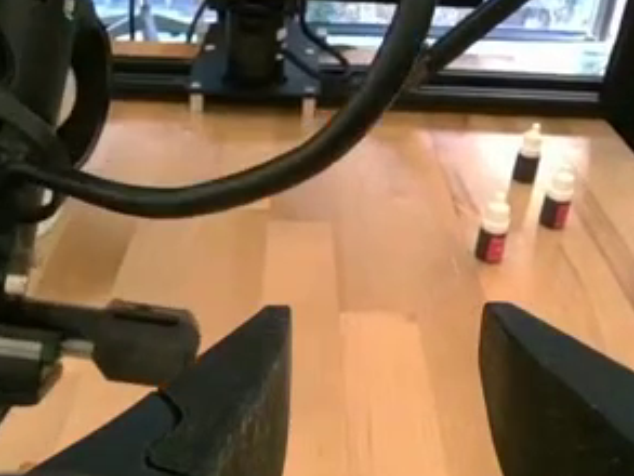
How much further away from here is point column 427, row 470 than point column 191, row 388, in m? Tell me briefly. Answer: It's 0.27m deeper.
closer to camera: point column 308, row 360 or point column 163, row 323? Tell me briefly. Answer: That's point column 163, row 323.
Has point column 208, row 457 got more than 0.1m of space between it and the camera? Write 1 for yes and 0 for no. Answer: 0
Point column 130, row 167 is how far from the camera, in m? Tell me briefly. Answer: Roughly 0.58m from the viewpoint.
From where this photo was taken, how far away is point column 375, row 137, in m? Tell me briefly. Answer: About 0.65m from the camera.
